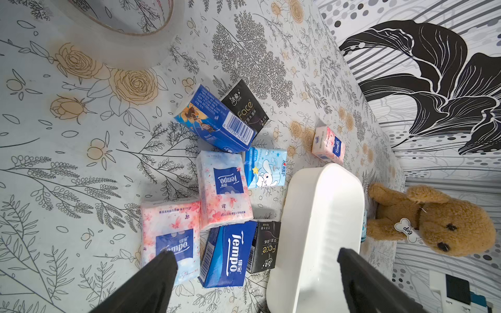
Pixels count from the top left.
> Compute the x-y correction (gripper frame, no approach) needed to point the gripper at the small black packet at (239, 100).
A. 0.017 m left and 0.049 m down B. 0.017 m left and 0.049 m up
B
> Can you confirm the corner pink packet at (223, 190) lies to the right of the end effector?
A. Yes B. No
B
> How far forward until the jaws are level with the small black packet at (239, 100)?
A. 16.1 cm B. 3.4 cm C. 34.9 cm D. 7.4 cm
A
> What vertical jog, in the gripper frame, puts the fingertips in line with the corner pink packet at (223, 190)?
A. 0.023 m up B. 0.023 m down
B
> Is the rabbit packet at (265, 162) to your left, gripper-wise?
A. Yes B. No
B
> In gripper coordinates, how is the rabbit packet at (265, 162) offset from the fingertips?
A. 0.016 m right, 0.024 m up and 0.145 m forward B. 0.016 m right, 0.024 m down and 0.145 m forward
B
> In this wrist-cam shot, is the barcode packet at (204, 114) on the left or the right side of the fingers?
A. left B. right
A
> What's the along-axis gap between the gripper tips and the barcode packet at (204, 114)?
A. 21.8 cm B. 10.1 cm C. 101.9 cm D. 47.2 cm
B
